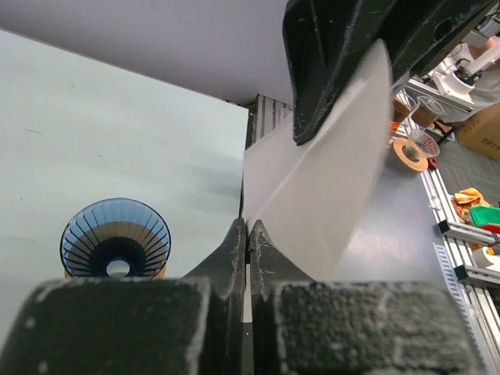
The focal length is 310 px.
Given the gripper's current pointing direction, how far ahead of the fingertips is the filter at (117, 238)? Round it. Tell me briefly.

About 9 cm, forward only.

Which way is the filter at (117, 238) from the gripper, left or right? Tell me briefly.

Left, I think.

